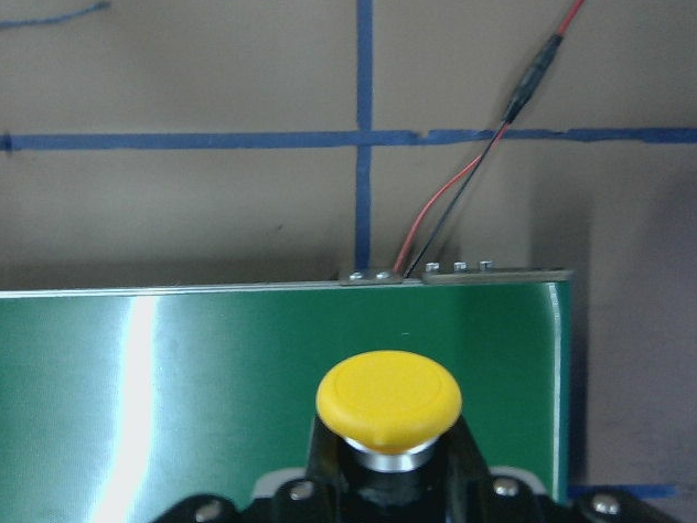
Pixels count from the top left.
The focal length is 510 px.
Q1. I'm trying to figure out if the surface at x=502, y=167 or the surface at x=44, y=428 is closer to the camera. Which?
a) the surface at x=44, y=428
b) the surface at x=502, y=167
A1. a)

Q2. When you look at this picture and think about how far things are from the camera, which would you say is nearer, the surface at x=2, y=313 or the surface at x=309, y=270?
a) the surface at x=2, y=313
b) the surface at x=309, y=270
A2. a)

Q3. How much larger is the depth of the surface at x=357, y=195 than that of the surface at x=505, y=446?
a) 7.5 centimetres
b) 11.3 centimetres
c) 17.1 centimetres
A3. a)

